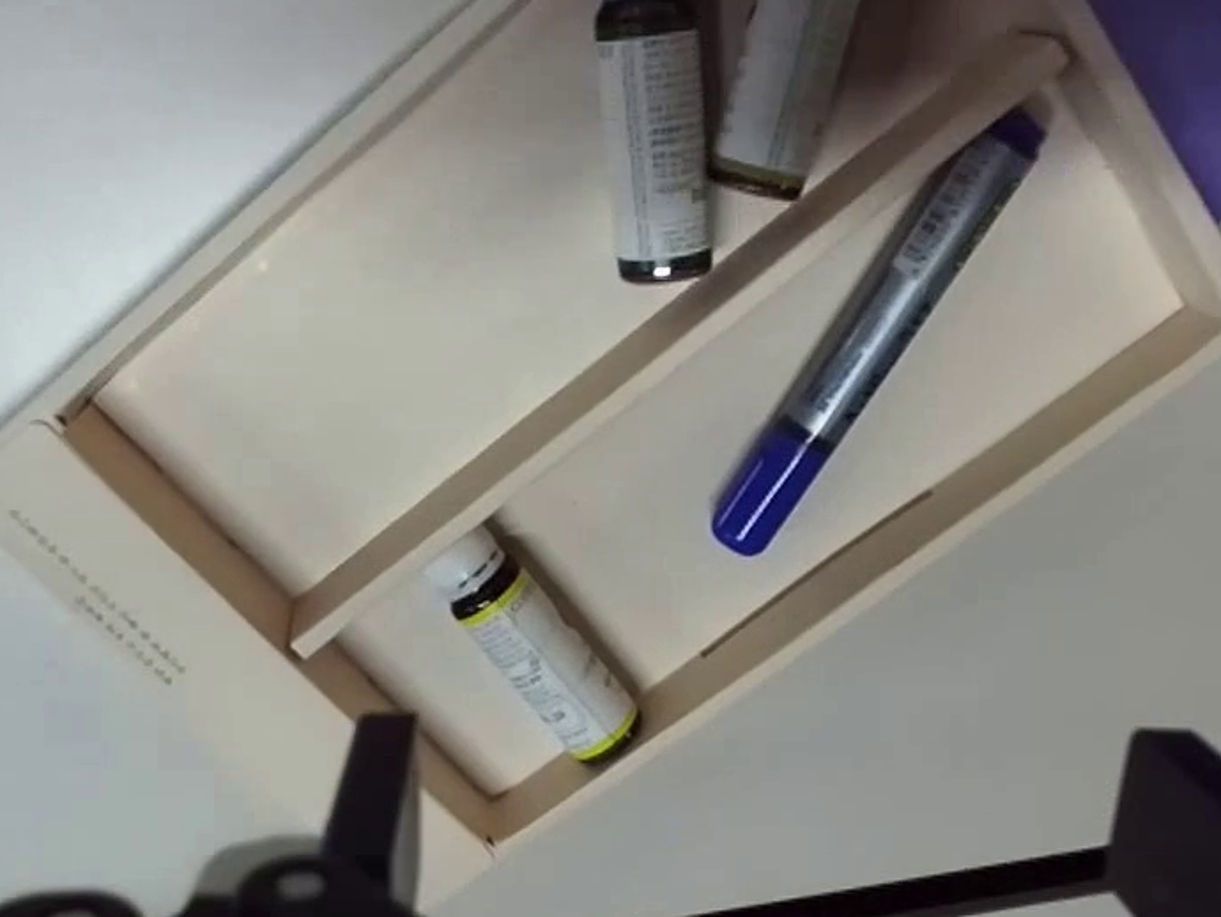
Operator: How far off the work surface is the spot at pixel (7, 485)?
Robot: 29 mm
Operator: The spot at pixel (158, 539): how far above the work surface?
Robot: 29 mm
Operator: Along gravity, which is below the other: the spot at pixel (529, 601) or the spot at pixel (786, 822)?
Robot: The spot at pixel (786, 822)
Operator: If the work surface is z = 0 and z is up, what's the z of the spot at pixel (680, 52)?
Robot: 26 mm
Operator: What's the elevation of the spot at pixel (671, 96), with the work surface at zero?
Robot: 26 mm
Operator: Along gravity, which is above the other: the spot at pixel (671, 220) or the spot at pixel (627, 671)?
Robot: The spot at pixel (671, 220)
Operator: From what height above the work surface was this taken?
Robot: 348 mm
